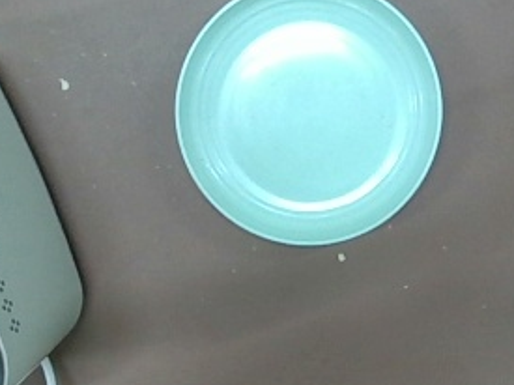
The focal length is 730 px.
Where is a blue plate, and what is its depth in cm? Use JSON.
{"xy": [307, 92], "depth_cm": 55.1}
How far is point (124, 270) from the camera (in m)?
0.58
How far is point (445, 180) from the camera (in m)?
0.57
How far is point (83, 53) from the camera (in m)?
0.55
